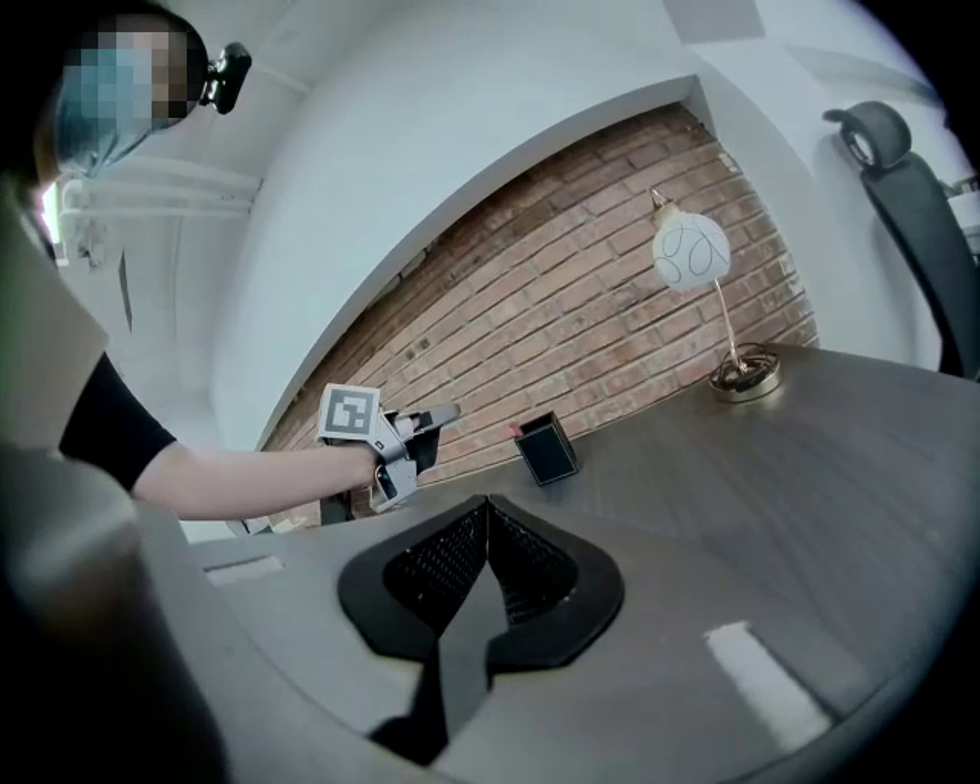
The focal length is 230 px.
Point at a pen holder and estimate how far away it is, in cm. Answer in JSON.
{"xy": [547, 449], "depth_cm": 43.5}
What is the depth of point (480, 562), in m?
0.094
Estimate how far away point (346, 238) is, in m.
0.582
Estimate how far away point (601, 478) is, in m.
0.370
